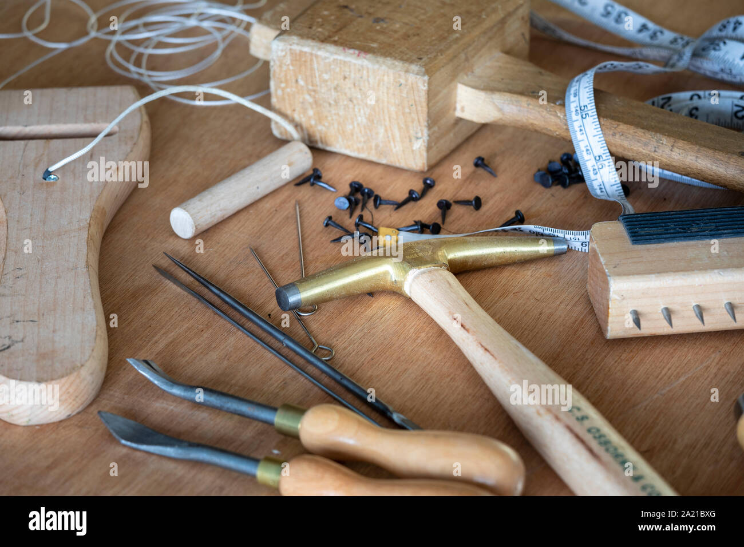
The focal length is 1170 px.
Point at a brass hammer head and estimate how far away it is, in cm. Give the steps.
Position in the image: (410, 260)
Opposite edges: (276, 294), (564, 240)
Span in the image = sqrt((564 - 276)^2 + (294 - 240)^2) = 293 px
Physical span ≈ 13.2 cm
Distance = focal length * physical span / span in the image = 1170 * 13.2 / 293 = 52.7 cm
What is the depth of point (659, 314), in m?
0.50
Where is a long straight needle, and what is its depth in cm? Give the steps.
Position in the image: (299, 351)
Opposite edges: (165, 254), (419, 428)
Span in the image = sqrt((419 - 165)^2 + (428 - 254)^2) = 308 px
Physical span ≈ 13.3 cm
Distance = focal length * physical span / span in the image = 1170 * 13.3 / 308 = 50.5 cm
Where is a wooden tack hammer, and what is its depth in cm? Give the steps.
Position in the image: (493, 351)
Opposite edges: (377, 250), (672, 494)
Span in the image = sqrt((672 - 377)^2 + (494 - 250)^2) = 383 px
Physical span ≈ 15.9 cm
Distance = focal length * physical span / span in the image = 1170 * 15.9 / 383 = 48.6 cm
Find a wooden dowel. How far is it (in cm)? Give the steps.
Position in the image: (240, 190)
Opposite edges: (173, 228), (309, 150)
Span in the image = sqrt((309 - 173)^2 + (228 - 150)^2) = 157 px
Physical span ≈ 7.8 cm
Distance = focal length * physical span / span in the image = 1170 * 7.8 / 157 = 58.1 cm
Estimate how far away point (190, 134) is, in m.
0.64
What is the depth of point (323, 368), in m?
0.50
